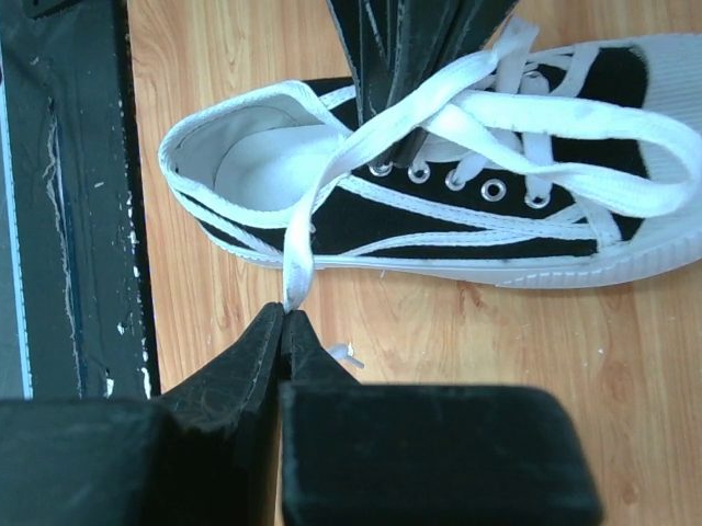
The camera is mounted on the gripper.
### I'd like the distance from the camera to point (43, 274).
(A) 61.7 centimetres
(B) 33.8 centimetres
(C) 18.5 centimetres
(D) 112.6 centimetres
(B)

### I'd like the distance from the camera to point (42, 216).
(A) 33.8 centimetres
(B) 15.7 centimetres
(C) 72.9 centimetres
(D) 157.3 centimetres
(A)

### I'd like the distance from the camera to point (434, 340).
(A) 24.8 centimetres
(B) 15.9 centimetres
(A)

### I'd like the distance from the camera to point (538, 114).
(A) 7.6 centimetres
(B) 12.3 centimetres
(B)

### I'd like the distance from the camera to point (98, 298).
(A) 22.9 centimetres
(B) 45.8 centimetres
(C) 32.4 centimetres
(C)

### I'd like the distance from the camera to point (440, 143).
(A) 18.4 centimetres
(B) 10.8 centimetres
(A)

